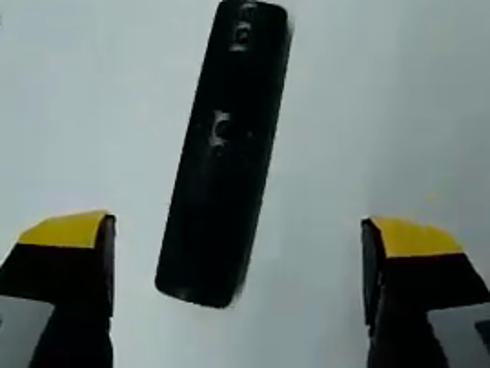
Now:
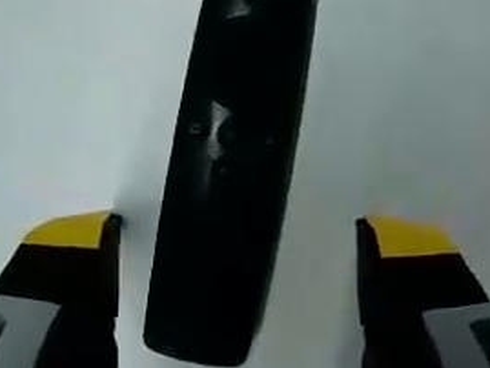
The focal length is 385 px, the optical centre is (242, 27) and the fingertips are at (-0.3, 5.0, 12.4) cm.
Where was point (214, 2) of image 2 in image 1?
[213, 38]
